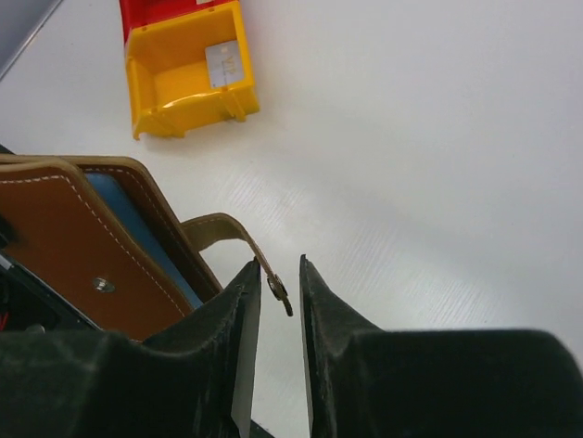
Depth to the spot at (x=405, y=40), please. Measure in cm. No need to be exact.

about 49cm

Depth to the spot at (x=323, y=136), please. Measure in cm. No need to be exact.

about 48cm

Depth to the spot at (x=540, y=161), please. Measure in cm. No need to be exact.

about 43cm

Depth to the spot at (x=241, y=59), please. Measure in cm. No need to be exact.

about 43cm

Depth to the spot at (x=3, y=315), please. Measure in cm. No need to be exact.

about 48cm

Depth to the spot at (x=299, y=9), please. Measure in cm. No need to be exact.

about 52cm

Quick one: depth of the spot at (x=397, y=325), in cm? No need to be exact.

about 42cm

